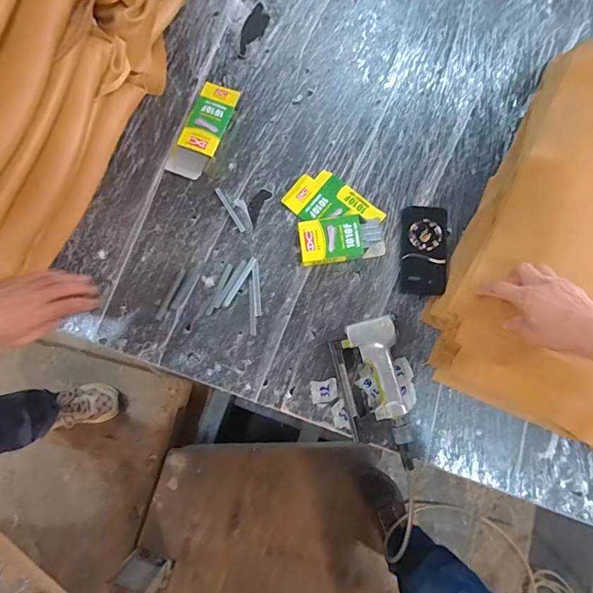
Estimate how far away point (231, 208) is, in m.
0.777
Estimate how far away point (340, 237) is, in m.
0.734
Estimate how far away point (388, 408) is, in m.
0.688
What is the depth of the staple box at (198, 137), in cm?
80.0
